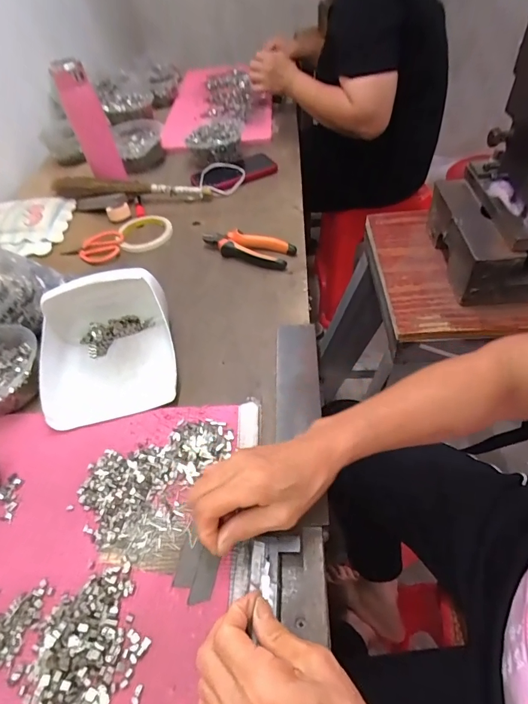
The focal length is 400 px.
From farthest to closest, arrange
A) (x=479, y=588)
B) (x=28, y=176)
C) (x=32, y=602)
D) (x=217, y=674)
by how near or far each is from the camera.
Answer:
1. (x=28, y=176)
2. (x=479, y=588)
3. (x=32, y=602)
4. (x=217, y=674)

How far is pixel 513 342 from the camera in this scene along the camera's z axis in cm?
36.9

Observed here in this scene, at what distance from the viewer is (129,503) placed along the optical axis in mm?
379

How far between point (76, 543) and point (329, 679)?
24.4cm

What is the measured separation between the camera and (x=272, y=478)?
0.307 metres

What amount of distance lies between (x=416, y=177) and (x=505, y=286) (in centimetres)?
85.9

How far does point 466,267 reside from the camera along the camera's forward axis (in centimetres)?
53.0

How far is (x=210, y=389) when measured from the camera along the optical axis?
47.0 cm

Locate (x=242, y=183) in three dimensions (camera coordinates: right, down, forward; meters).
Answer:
(-0.042, -0.327, 0.778)

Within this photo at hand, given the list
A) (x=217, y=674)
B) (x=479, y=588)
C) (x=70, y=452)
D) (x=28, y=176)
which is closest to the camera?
(x=217, y=674)

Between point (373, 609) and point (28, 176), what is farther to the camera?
point (28, 176)

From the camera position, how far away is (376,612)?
2.438ft

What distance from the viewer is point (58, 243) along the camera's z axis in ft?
2.329

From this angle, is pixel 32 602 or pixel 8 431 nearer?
pixel 32 602

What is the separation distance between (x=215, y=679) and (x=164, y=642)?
76 millimetres

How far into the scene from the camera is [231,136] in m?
0.831

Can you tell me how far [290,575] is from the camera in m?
0.340

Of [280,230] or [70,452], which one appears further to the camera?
[280,230]

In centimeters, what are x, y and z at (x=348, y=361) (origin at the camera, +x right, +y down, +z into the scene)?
(22.7, 2.5, 108.2)

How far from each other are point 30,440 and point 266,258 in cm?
38.5

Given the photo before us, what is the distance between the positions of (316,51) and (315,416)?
52.91 inches

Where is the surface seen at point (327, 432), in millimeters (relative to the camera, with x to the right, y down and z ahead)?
(55, 70, 347)

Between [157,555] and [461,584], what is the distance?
1.315 feet
